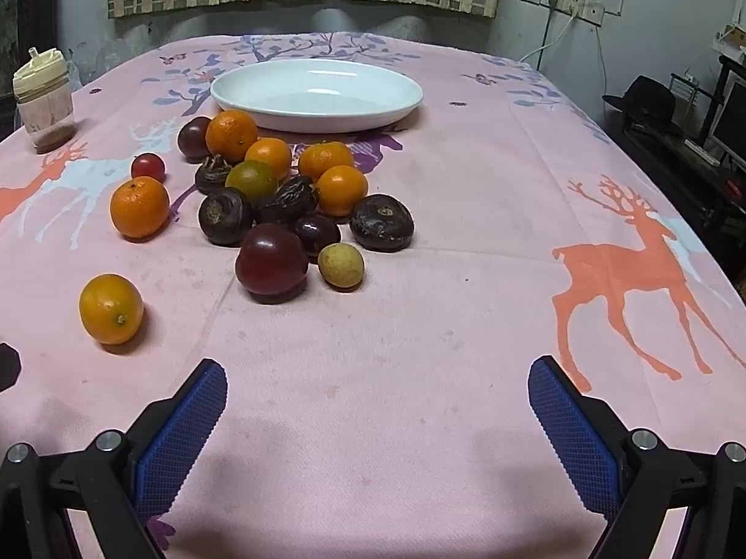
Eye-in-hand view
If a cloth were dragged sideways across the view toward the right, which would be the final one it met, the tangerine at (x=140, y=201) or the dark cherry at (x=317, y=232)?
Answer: the dark cherry
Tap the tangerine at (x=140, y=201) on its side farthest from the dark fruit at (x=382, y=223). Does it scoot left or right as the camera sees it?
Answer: right
